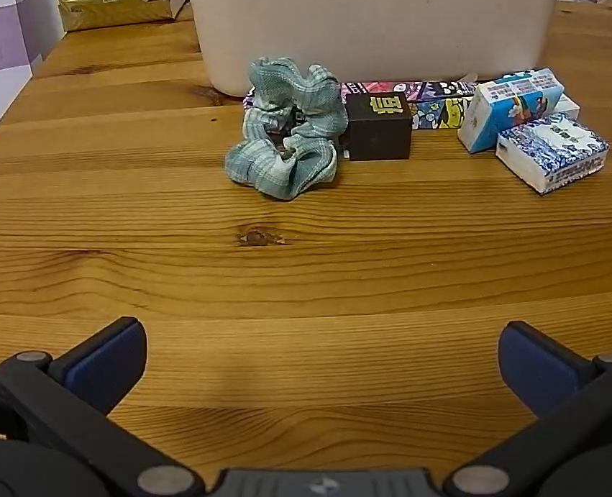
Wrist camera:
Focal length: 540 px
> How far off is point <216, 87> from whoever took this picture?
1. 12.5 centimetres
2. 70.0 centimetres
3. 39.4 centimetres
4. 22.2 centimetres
3
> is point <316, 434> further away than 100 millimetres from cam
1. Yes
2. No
1
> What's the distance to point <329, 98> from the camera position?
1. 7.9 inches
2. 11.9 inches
2
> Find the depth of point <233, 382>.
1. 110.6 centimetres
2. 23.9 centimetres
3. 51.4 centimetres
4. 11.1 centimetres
2
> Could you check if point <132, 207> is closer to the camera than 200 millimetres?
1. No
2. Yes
1
